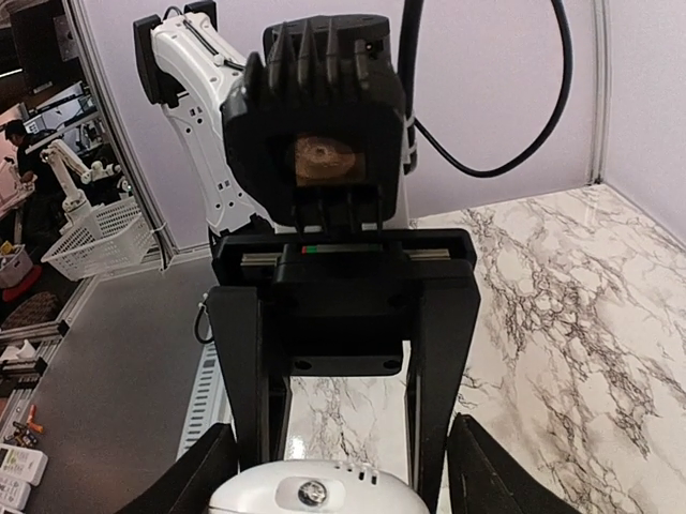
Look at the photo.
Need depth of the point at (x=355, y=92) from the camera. 2.5in
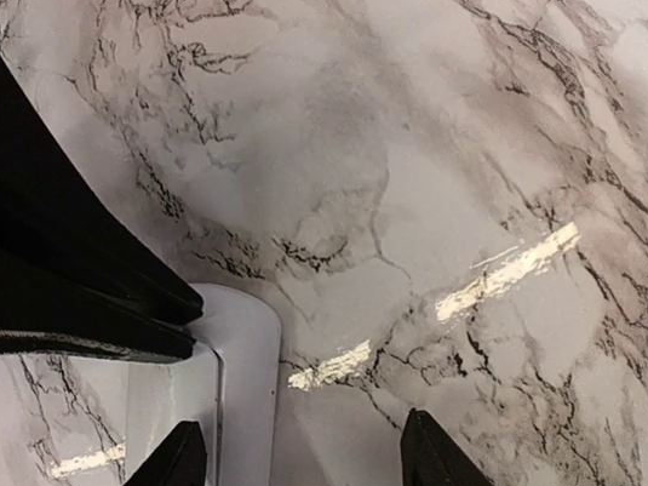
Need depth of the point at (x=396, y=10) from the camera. 5.1in
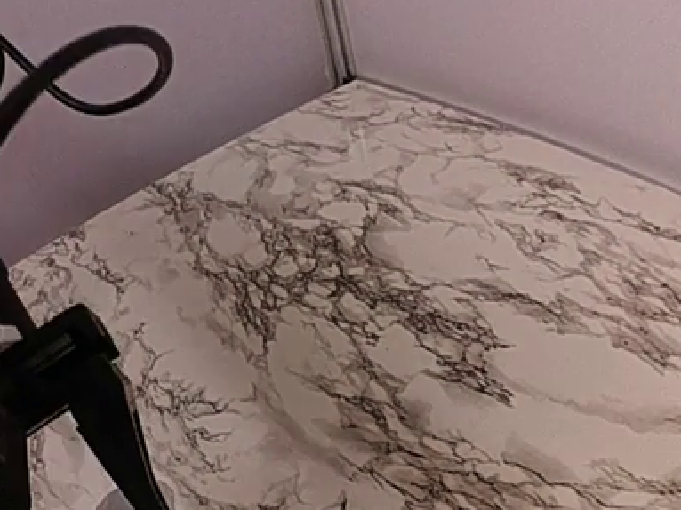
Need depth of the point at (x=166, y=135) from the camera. 32.8in
